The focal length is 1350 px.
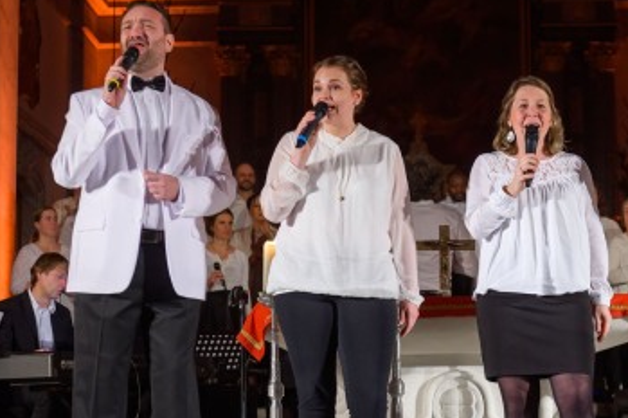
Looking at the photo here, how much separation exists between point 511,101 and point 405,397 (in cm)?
192

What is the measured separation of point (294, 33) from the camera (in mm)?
16399

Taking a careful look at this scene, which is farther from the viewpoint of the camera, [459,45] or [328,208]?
[459,45]

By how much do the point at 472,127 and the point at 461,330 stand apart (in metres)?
10.5

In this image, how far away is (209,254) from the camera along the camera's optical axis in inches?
360

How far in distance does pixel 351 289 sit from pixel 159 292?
0.66m

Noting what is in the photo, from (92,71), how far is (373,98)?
347 centimetres

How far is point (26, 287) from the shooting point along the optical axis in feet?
30.1

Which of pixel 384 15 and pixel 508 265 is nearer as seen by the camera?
pixel 508 265

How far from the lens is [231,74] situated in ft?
54.0

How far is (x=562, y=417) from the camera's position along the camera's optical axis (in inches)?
185

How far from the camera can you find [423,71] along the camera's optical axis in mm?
16952

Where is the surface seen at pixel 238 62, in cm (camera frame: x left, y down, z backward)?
(91, -177, -1646)

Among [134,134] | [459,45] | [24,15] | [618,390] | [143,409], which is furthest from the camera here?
[459,45]

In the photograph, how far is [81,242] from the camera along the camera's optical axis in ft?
14.3

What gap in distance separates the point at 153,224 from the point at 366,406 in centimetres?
96

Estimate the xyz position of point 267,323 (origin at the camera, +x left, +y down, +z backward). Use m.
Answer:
(0.20, 0.50, -5.90)

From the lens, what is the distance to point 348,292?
461cm

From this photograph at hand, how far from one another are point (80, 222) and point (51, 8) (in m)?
11.3

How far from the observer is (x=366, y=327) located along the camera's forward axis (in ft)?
15.2

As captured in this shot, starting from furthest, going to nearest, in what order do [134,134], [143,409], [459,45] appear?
[459,45] → [143,409] → [134,134]

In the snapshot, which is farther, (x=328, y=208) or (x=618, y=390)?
(x=618, y=390)

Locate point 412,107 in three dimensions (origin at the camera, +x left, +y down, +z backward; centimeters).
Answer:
(-123, -127, -1676)
